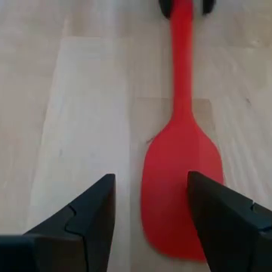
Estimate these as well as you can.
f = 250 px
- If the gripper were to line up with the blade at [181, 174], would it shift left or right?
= right
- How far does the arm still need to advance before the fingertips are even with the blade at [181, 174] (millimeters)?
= 11
